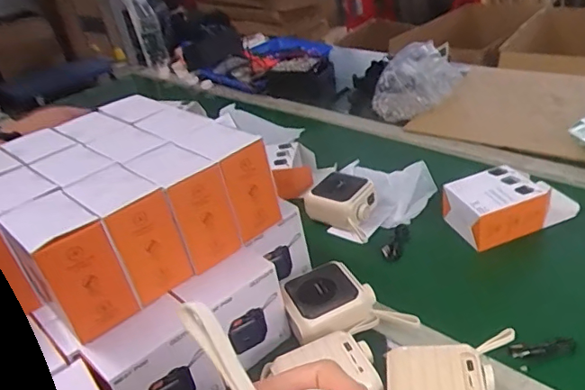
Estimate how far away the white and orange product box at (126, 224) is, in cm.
53.0
